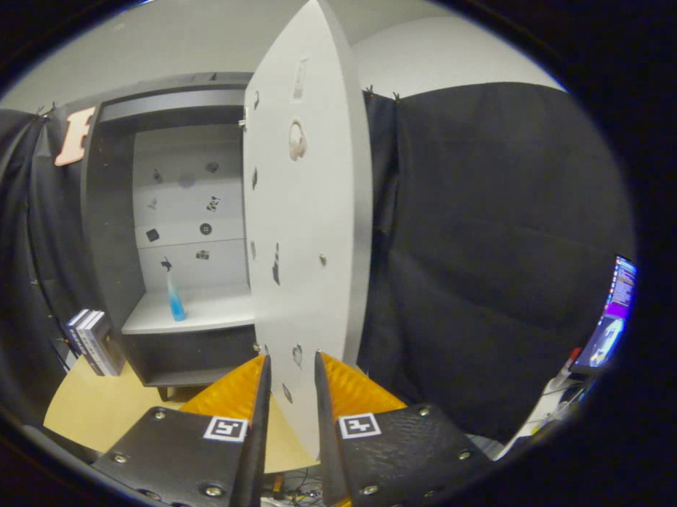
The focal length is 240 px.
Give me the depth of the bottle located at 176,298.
45.5cm.
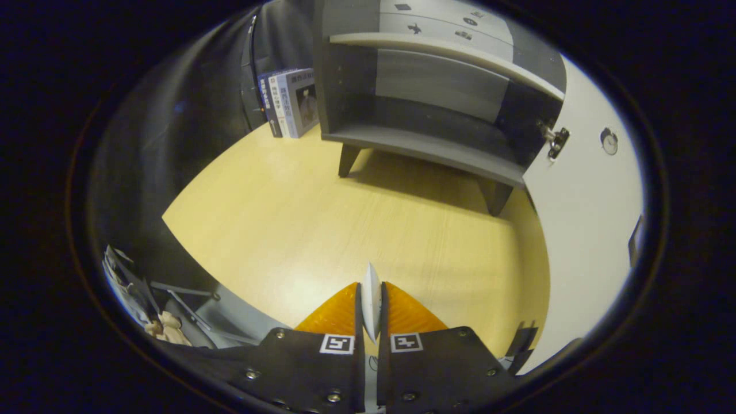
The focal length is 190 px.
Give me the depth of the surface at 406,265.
27.7cm.
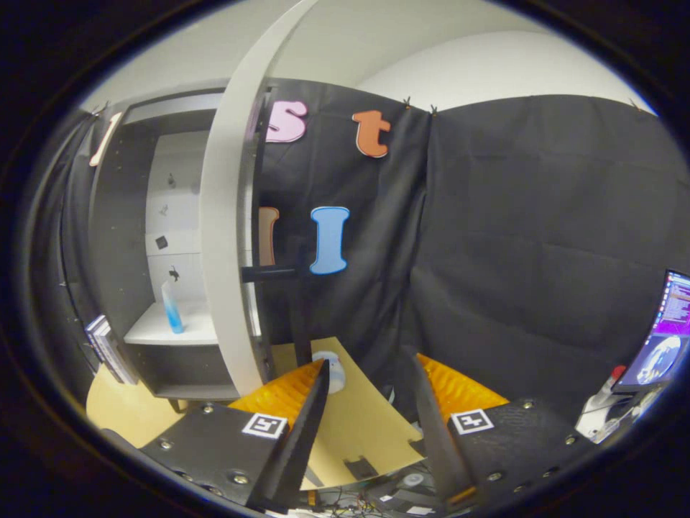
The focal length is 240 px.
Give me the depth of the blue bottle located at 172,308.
43.1cm.
